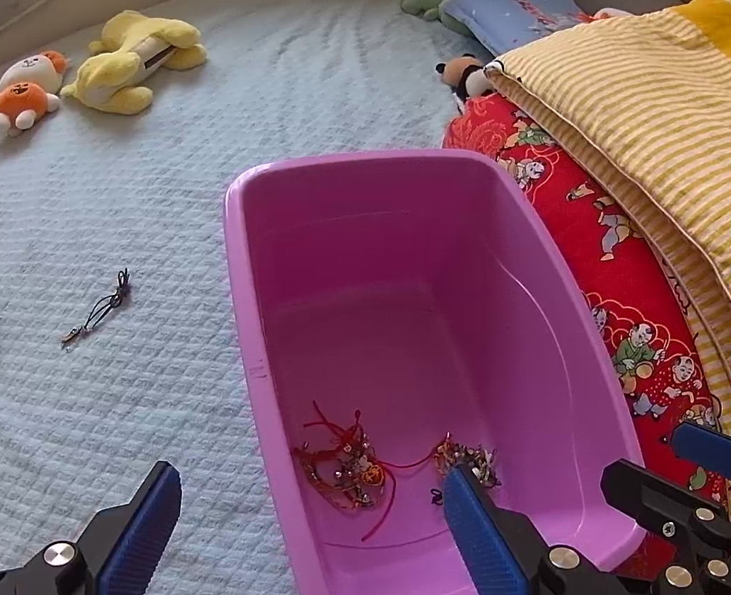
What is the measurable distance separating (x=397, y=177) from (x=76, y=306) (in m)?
0.391

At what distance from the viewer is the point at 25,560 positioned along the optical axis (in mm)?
281

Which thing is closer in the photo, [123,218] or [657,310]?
[657,310]

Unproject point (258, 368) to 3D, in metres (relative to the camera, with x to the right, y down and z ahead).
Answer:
(-0.062, 0.041, 0.246)

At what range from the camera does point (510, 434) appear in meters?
0.408

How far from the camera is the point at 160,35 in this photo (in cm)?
61.5

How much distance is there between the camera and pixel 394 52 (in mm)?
795

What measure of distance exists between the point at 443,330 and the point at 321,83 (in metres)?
0.489

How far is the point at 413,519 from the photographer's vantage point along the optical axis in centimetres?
38.5

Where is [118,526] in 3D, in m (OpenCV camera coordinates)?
(-0.057, 0.052, 0.078)

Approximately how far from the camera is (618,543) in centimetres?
22.7

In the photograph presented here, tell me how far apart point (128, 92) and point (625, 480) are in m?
0.783

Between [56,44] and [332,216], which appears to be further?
[56,44]

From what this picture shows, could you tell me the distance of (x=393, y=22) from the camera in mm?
871

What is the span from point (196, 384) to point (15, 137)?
61.6 centimetres

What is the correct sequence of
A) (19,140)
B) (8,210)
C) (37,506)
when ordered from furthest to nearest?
(19,140) > (8,210) > (37,506)

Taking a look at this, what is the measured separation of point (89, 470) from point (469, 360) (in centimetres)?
42.5

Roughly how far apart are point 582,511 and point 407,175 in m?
0.325

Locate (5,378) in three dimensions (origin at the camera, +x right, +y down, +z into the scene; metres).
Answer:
(-0.419, 0.080, 0.372)

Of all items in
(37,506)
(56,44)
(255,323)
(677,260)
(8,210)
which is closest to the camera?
(255,323)

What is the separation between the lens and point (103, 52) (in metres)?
0.684

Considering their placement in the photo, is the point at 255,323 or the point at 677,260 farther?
the point at 677,260

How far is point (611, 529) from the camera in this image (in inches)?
9.98
